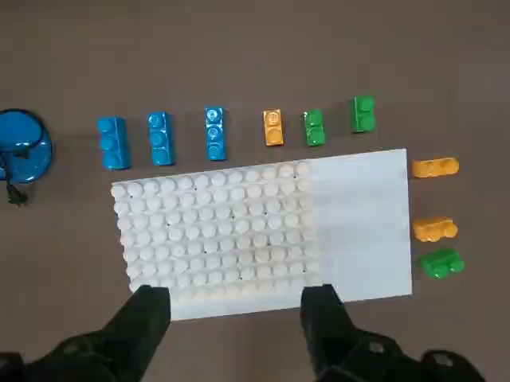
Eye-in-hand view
Compared with the green block near (441, 263), does the orange block near (272, 127) have more room between it and the photo's top edge?
Answer:
no
Stitching this image onto the right end of a panorama, would the green block near (441, 263) sit nearer the stitch line than the far edge?
Answer:
no
Swiping on a touchscreen showing this image from the orange block near (272, 127) straight over to the white baseplate near (358, 222), would the swipe go right or left?
Answer:
right
If the robot clears objects from right to left in the image, which does it pick first, the orange block near (272, 127) or the white baseplate near (358, 222)?
Answer:
the white baseplate
